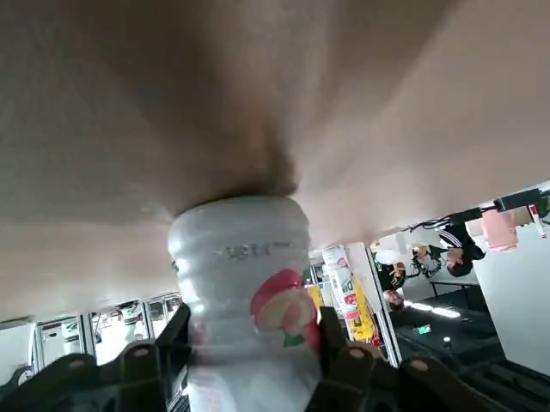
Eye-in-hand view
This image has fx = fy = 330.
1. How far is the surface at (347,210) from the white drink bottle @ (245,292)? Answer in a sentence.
The real-world distance between the surface at (347,210) and the white drink bottle @ (245,292) is approximately 15.7 cm.
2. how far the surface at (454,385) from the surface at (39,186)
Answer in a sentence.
The Euclidean distance from the surface at (454,385) to the surface at (39,186) measures 11.8 cm.
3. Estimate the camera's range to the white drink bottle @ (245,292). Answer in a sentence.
From where the picture was taken, the white drink bottle @ (245,292) is about 11.2 cm away.
